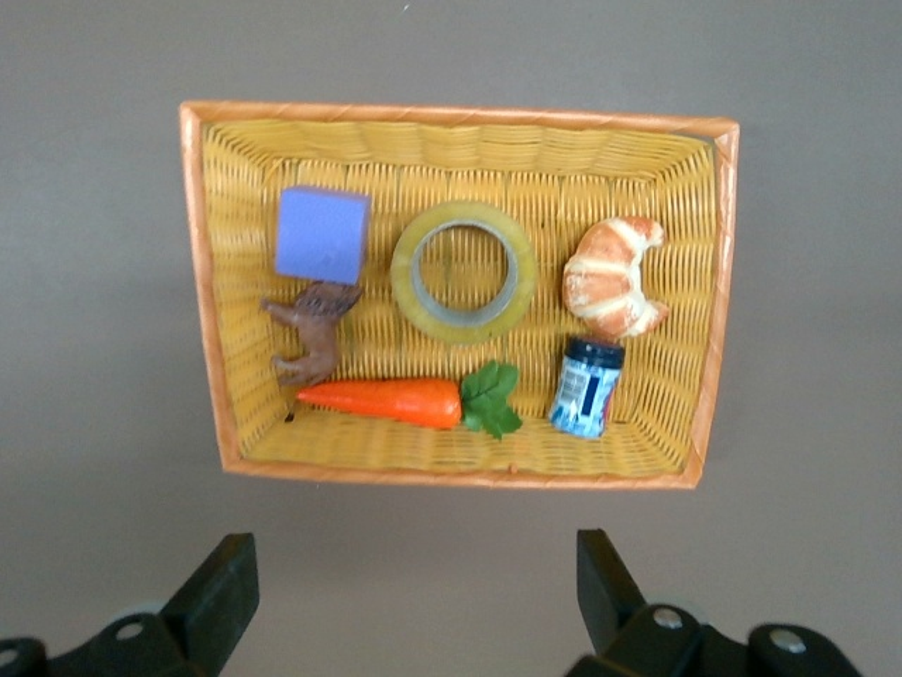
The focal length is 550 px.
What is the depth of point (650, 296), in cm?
46.3
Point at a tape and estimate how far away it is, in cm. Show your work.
Location: (453, 325)
Edge pixels: (391, 272), (536, 272)
Size in the image = 536 − 391 = 145 px
True size ≈ 11.0 cm
Depth = focal length × true size / size in the image = 550 × 11.0 / 145 = 41.7 cm
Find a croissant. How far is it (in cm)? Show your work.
Location: (602, 281)
Edge pixels: (611, 219), (617, 339)
Size in the image = √((617 − 611)² + (339 − 219)²) = 120 px
True size ≈ 9.5 cm
Depth = focal length × true size / size in the image = 550 × 9.5 / 120 = 43.5 cm
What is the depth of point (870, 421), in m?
0.499
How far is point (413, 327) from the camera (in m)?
0.479
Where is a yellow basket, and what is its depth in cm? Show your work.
Location: (561, 169)
Edge pixels: (198, 289), (728, 304)
Size in the image = √((728 − 198)² + (304 − 289)²) = 530 px
True size ≈ 39.6 cm
Depth = focal length × true size / size in the image = 550 × 39.6 / 530 = 41.1 cm
